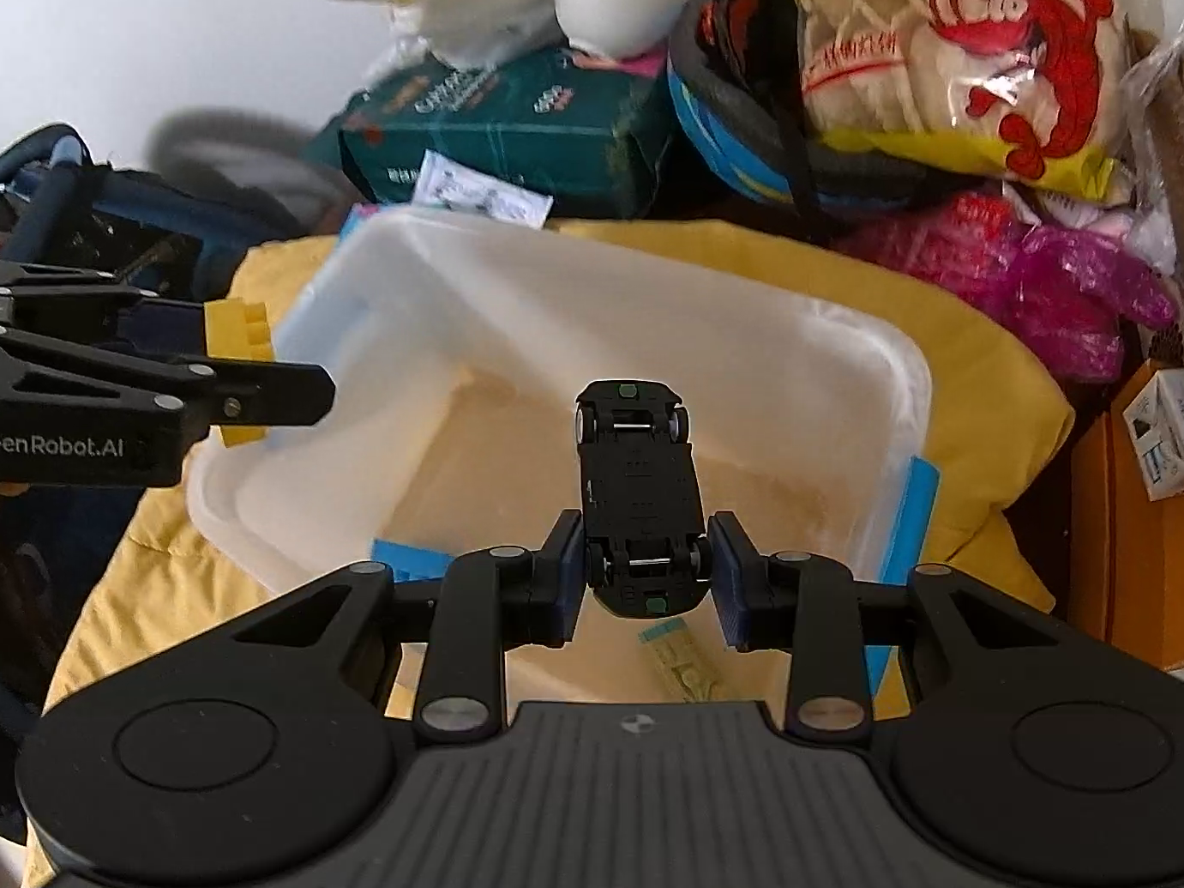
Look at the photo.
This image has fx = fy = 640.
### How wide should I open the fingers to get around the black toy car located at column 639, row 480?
About 2.6 centimeters

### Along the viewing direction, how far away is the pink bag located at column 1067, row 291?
About 31.3 centimeters

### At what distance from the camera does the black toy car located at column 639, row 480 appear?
About 14.1 centimeters

